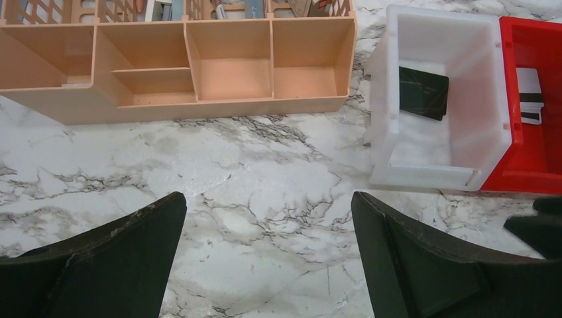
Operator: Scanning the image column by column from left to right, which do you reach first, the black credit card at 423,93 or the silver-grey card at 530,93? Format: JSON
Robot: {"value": "the black credit card"}
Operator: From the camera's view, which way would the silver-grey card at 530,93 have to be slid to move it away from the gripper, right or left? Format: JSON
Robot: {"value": "right"}
